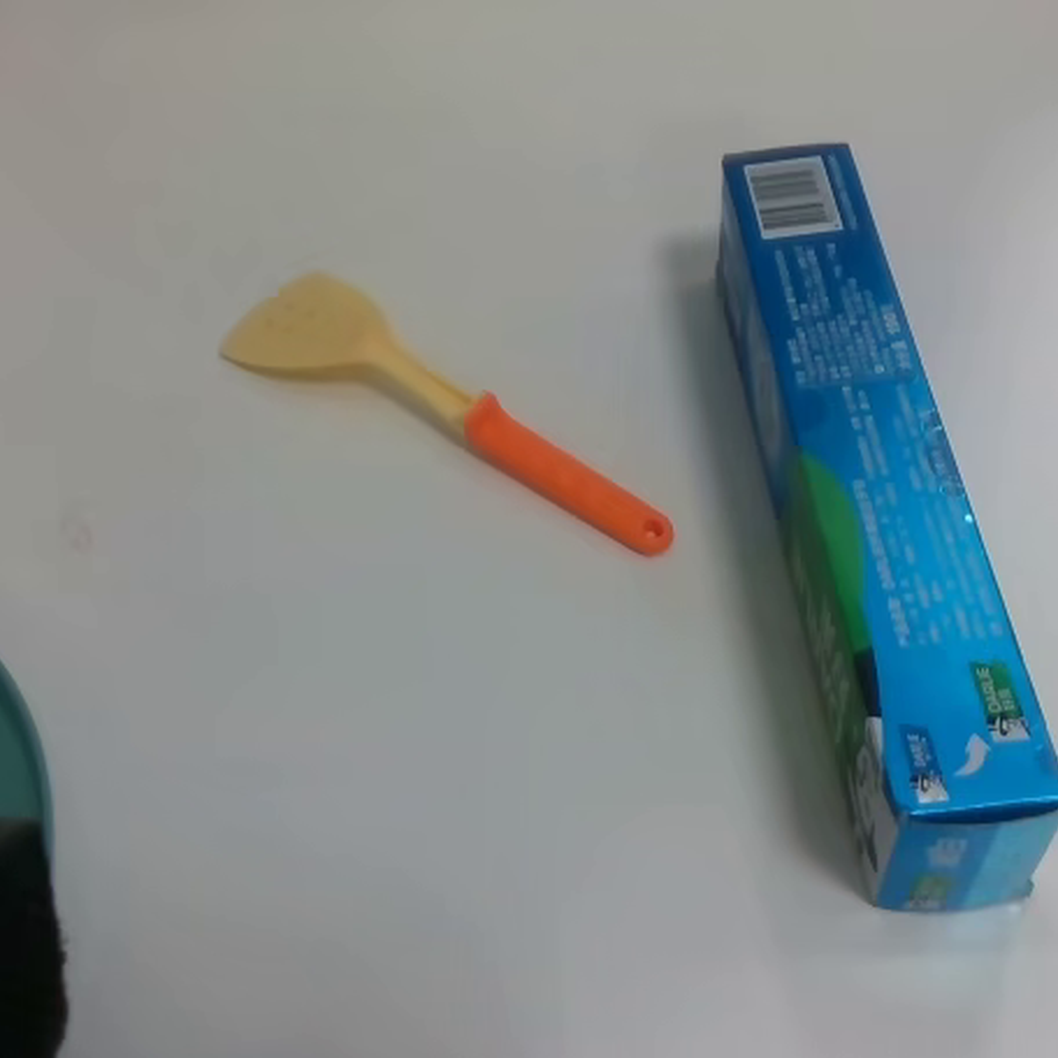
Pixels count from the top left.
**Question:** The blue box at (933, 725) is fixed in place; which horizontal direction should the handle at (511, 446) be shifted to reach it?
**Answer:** right

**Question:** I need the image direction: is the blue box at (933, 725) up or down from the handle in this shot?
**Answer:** down

